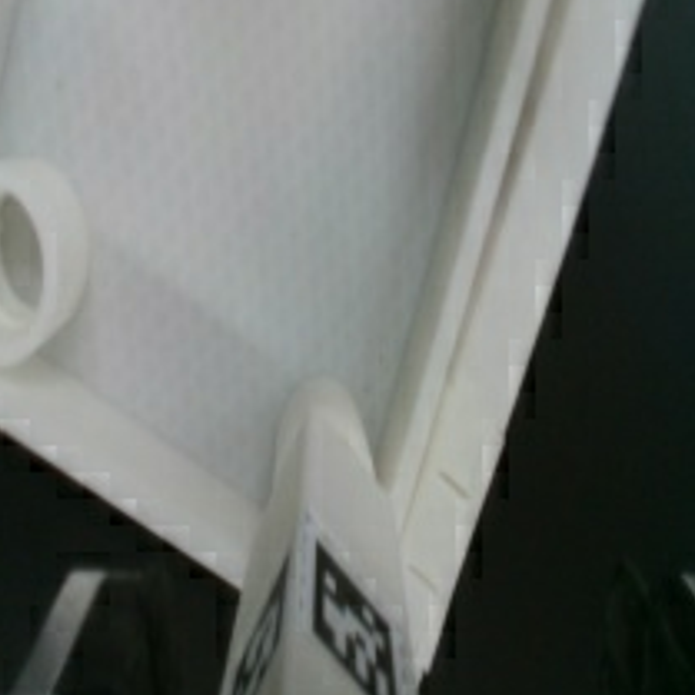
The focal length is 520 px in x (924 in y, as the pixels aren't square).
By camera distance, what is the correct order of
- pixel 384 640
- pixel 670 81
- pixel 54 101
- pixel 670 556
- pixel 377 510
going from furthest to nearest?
pixel 670 556, pixel 670 81, pixel 54 101, pixel 377 510, pixel 384 640

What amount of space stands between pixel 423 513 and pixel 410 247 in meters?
0.052

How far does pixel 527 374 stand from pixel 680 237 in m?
0.064

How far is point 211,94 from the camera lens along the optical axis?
0.561 ft

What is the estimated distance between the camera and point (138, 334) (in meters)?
0.178

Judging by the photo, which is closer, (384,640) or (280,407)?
(384,640)

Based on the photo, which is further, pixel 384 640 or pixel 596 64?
pixel 596 64

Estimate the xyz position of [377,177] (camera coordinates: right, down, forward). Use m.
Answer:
(0.010, -0.033, 0.180)

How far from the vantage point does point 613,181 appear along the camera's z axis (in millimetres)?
190

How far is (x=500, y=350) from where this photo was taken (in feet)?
0.547

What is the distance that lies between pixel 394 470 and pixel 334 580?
6.4 centimetres

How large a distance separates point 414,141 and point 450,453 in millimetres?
61

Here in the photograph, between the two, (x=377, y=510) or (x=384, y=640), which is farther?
(x=377, y=510)

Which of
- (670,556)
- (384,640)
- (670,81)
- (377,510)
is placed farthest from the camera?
(670,556)

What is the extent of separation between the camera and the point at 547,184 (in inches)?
6.35

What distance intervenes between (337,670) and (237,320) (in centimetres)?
10.1

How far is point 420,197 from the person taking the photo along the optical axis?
0.600 ft

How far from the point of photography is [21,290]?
17.0 centimetres

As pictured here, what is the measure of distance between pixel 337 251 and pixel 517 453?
0.082m

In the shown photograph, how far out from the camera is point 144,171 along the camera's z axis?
6.77 inches

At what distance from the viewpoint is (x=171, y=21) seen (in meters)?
0.167

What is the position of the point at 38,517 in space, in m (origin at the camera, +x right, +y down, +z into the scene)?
(-0.107, 0.033, 0.185)

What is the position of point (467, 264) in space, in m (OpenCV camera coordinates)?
(0.037, -0.015, 0.162)
